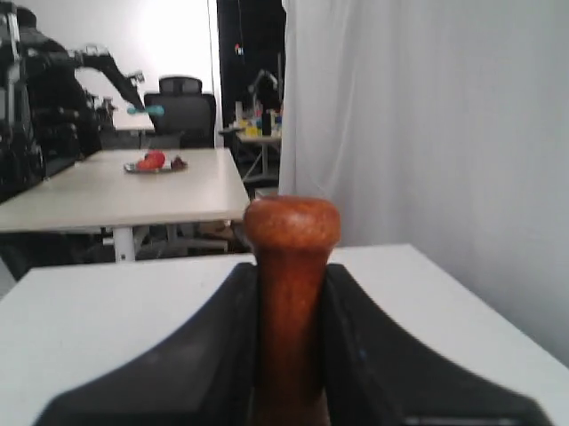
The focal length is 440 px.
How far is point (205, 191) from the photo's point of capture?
59.18 inches

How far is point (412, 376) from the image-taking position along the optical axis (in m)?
0.064

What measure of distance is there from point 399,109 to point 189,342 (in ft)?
3.354

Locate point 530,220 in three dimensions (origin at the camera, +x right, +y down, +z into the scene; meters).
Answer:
(0.356, 0.037, 0.640)

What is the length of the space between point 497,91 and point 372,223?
62.1cm

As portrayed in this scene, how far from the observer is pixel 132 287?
28.71 inches

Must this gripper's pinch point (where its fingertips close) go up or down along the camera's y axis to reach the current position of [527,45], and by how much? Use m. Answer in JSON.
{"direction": "up", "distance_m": 0.244}

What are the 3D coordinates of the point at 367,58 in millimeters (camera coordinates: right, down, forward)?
(231, -380, 1220)

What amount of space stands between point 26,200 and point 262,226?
152.1 centimetres

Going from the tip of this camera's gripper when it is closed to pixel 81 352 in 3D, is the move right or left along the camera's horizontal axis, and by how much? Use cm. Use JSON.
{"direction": "left", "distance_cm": 25.4}

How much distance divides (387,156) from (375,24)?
352mm

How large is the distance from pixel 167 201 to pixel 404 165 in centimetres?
74.5

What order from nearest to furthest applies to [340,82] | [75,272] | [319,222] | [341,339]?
[341,339]
[319,222]
[75,272]
[340,82]

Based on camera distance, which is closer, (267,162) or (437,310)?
(437,310)

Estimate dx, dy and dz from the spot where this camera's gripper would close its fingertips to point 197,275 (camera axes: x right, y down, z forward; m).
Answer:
(-0.154, 0.109, 0.651)

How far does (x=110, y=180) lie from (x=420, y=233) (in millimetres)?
1200

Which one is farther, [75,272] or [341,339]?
[75,272]

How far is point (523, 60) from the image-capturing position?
24.88 inches

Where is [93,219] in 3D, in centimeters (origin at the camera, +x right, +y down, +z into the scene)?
(-52.2, 6.8, 120.8)

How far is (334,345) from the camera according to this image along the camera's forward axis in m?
0.075

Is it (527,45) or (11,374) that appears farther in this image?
(527,45)

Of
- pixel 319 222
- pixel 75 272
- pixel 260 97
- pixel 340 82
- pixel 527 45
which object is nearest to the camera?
pixel 319 222

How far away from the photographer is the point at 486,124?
28.26 inches

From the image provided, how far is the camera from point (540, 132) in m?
0.610

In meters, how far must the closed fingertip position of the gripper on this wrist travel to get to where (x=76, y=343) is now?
0.549

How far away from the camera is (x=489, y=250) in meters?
0.736

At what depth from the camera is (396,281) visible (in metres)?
0.751
